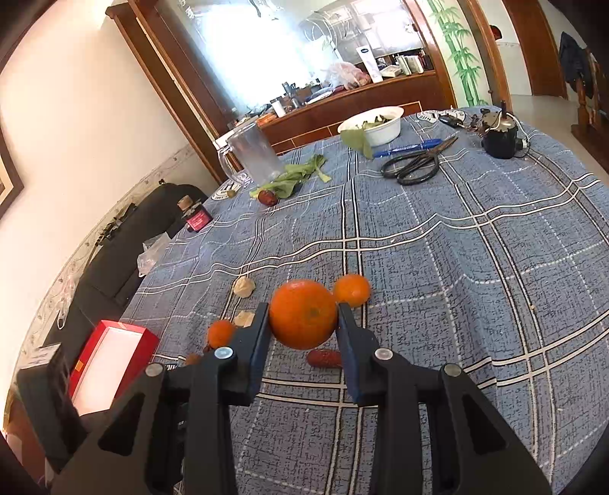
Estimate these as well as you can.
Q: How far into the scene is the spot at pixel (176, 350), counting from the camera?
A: 26.0cm
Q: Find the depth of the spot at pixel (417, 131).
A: 39.3cm
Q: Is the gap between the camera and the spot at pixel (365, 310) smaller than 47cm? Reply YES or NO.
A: YES
